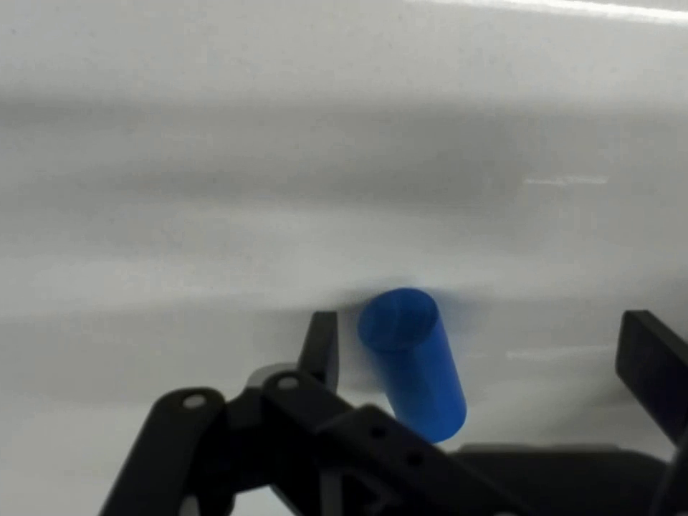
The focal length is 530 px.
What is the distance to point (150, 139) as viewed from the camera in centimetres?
15.3

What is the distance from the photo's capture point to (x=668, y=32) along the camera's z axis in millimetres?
146

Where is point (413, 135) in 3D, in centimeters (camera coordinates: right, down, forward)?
(2.1, -3.7, 15.9)

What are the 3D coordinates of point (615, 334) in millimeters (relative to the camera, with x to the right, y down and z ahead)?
(122, 34, 227)

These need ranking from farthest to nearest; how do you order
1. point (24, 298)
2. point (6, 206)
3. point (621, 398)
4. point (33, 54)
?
point (621, 398), point (24, 298), point (6, 206), point (33, 54)

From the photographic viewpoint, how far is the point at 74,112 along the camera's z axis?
14.7 cm

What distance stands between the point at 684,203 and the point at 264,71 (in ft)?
0.508

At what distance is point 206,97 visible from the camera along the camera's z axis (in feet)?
0.483

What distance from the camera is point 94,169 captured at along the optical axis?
157 mm

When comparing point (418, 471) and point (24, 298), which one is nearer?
point (418, 471)

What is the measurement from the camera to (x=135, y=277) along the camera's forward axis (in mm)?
181

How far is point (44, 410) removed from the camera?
216 millimetres

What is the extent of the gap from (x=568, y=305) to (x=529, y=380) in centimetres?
4.8

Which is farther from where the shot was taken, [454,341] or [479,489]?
[454,341]

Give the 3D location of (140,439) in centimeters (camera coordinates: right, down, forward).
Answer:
(-3.7, 3.3, 9.9)

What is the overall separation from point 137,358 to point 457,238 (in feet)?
0.418

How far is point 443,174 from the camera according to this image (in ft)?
0.550

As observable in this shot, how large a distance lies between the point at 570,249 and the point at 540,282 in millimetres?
17

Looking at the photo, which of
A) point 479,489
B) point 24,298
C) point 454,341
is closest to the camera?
point 479,489

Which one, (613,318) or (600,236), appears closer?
(600,236)

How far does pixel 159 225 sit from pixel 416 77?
91mm

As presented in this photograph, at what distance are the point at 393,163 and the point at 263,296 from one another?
0.068m

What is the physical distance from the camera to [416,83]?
14.9 centimetres
